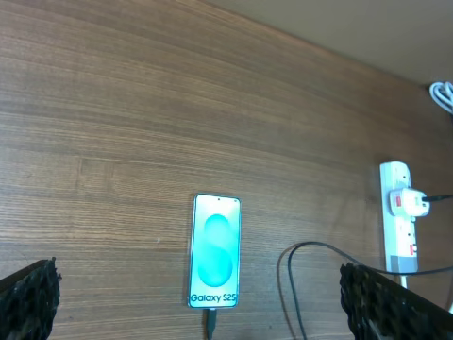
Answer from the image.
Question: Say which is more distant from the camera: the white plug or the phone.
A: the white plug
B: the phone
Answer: A

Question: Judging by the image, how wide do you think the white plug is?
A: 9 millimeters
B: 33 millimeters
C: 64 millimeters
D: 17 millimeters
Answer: C

